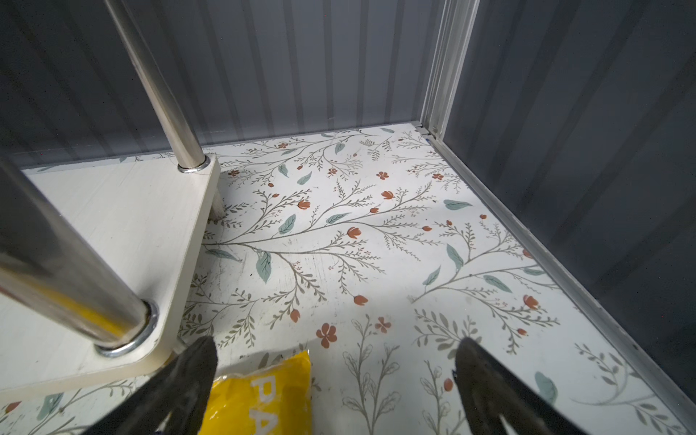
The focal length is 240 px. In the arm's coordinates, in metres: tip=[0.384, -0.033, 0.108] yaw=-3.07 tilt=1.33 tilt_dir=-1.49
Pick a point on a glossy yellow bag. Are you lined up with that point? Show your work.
Glossy yellow bag: at (262, 402)
Going straight down, the gripper lands at: (340, 419)
Gap right in the picture ≈ -0.044 m
Gap up in the picture ≈ 0.000 m
Picture right, in the arm's axes = (cos(yaw), sin(yaw)) = (cos(-3.07), sin(-3.07)) = (-0.997, -0.072)
Picture up, in the arm's axes = (-sin(yaw), cos(yaw)) = (0.072, -0.997)
Move = gap right × picture right + gap up × picture up = -0.044 × (-0.997, -0.072) + 0.000 × (0.072, -0.997) = (0.044, 0.003) m
New position = tip + move = (0.384, -0.033) + (0.044, 0.003) = (0.428, -0.030) m
Length of the move = √(0.044² + 0.003²) = 0.044 m
Lined up (within 0.02 m)? 0.044 ≥ 0.02, so no
